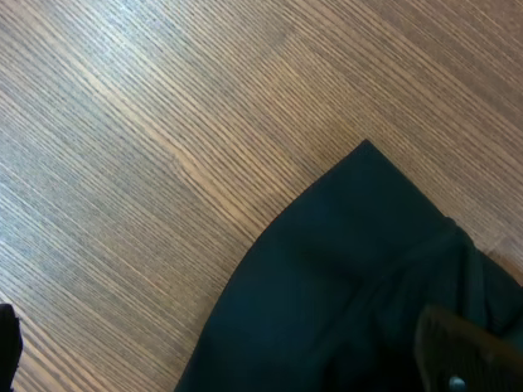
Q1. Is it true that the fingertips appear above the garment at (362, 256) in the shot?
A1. No

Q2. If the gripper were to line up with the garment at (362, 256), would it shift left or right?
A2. Right

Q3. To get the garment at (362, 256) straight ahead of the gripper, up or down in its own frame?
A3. Down

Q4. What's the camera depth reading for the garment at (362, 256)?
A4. 22.1 centimeters

